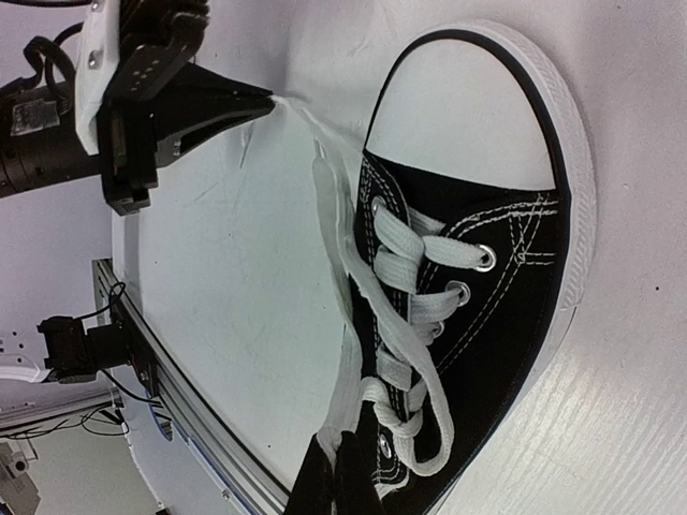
> Find: distance between gripper tips and the shoe.
1: 6.7 centimeters
2: 13.2 centimeters
1: 6.7 centimeters
